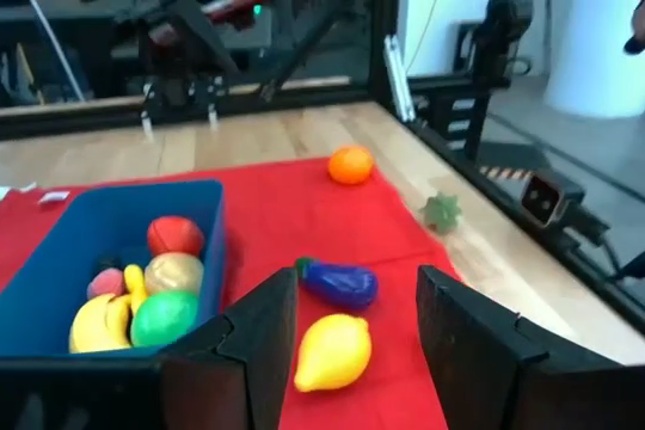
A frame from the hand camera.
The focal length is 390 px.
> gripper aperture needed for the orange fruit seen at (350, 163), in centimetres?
About 5.3 centimetres.
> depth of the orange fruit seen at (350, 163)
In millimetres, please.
458 millimetres or so.
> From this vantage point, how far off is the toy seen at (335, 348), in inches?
It's roughly 9.3 inches from the lens.
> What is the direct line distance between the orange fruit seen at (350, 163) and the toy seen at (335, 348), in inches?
It comes to 10.5 inches.
